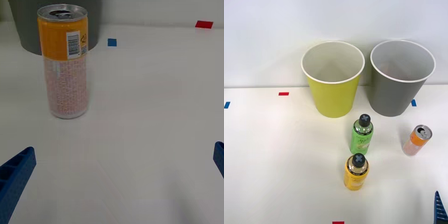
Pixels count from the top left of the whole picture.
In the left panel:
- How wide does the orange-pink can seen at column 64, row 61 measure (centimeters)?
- Probably around 4.6 cm.
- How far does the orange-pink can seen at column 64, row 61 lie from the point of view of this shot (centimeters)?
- Maybe 26.2 cm.
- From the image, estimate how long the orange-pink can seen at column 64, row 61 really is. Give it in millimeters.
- 139 mm.
